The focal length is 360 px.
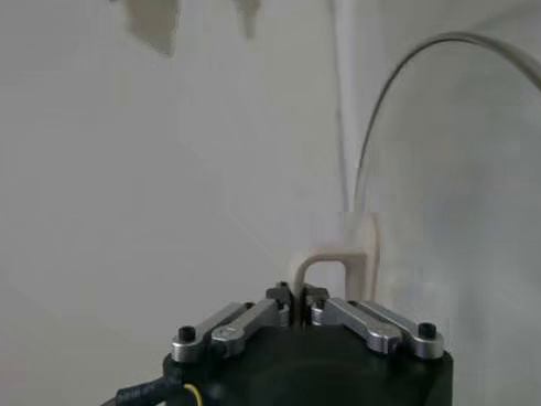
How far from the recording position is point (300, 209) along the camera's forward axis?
1.894 feet

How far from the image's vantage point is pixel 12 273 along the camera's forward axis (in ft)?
1.912

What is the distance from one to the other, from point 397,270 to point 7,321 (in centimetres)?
62.1

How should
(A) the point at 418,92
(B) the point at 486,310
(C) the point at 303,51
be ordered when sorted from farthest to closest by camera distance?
(C) the point at 303,51 → (A) the point at 418,92 → (B) the point at 486,310

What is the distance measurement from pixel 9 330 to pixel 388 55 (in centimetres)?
69.5

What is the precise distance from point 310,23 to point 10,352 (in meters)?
0.717

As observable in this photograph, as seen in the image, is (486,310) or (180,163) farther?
(180,163)

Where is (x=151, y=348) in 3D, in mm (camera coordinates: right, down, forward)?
(-201, 245, 611)

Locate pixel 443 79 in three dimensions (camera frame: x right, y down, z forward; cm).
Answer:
(11.7, -8.3, 24.2)

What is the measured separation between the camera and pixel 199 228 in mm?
581

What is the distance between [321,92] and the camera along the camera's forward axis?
55.0 centimetres

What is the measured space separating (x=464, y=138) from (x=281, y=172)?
359 mm

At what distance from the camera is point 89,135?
554 mm

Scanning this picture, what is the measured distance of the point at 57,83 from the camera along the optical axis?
1.765ft

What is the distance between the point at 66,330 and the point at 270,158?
443mm

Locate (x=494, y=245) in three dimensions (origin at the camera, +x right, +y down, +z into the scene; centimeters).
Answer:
(13.1, 2.5, 20.8)

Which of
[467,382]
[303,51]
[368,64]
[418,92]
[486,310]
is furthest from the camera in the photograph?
[303,51]

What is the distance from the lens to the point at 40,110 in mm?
543

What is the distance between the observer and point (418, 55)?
27.4cm

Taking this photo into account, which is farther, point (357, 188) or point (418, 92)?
point (357, 188)

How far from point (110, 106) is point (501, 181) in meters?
0.527

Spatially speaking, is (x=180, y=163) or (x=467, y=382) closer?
(x=467, y=382)

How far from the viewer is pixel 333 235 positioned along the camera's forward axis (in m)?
0.584
